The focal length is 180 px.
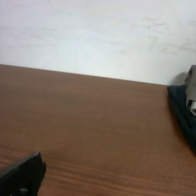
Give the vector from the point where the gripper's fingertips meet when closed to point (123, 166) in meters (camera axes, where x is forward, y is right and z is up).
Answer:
(0.203, 0.030, -0.083)

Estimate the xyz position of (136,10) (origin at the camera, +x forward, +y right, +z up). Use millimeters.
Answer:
(507, 115, 258)

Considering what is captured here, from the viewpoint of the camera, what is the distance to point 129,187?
263mm

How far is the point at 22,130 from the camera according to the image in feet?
1.27

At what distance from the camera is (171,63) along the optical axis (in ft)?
1.81

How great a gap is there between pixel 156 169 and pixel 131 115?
16.2cm

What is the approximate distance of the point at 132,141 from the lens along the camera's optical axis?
0.35 metres

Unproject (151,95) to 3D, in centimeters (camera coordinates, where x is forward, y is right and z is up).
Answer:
(51.9, 16.2, 0.7)

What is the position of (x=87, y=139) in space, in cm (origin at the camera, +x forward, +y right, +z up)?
(35.9, -1.8, -8.2)

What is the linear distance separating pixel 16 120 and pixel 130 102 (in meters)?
0.28

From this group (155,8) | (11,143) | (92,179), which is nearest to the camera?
(92,179)

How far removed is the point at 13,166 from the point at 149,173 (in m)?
0.26

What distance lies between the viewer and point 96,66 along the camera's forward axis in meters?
0.63

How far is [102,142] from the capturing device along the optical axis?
349 mm

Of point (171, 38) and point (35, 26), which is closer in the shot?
point (171, 38)

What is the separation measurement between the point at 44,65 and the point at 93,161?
47.3 centimetres

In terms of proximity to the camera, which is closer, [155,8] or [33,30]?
[155,8]

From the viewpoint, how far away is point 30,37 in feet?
2.11

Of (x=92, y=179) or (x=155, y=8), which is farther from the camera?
(x=155, y=8)

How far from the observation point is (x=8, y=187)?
74 millimetres

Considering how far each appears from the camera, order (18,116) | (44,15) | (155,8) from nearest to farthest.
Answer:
(18,116) < (155,8) < (44,15)

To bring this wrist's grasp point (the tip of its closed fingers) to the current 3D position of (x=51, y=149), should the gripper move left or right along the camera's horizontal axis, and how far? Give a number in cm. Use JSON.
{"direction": "left", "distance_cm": 9.8}

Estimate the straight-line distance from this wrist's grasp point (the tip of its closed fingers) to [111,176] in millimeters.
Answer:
209

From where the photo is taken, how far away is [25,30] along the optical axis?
24.93 inches

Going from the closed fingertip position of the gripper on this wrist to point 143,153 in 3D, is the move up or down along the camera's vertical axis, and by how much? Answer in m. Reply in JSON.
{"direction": "down", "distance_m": 0.070}

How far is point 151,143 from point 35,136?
230 mm

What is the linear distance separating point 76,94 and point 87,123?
0.14 meters
